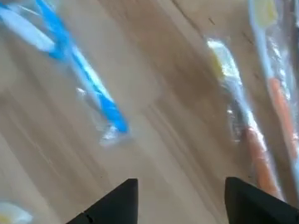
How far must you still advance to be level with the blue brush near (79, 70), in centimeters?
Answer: 12.4 centimeters.
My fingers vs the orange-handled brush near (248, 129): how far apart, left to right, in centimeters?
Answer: Right: 5.4 centimeters.
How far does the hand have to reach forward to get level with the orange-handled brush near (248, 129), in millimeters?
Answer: 92 millimeters.
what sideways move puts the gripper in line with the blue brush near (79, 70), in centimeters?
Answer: Left: 7.6 centimeters.
